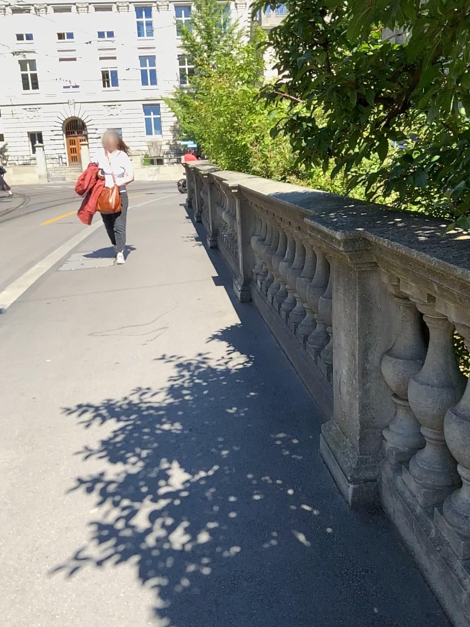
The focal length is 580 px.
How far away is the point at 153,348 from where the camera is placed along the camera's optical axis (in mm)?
4201

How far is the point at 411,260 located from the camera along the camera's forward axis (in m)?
1.60

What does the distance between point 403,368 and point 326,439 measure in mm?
555

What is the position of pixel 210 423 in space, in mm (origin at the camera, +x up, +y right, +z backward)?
(-560, -124, -2990)

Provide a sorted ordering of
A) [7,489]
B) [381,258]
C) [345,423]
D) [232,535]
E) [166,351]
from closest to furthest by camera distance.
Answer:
[381,258], [232,535], [345,423], [7,489], [166,351]

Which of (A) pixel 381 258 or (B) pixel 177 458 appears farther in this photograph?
(B) pixel 177 458

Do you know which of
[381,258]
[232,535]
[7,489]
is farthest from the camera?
[7,489]

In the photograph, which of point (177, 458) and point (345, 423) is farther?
point (177, 458)

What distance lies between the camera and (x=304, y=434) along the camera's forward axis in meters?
2.82

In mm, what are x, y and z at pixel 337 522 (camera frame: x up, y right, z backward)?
(-765, 375, -2136)

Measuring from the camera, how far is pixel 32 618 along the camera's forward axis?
5.92 feet

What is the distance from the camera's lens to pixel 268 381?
11.4ft

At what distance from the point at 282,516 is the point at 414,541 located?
0.52m

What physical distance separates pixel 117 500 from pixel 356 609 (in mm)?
1073

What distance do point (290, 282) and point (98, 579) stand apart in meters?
2.22

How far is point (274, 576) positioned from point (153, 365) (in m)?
2.16

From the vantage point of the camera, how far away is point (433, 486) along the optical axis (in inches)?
72.8

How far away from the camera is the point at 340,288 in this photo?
221cm

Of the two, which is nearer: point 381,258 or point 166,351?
point 381,258

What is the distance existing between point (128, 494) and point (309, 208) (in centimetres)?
147

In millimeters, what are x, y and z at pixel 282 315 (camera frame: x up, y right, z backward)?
(-15, 318, -3932)

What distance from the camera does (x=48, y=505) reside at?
238cm

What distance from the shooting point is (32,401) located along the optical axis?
11.2ft
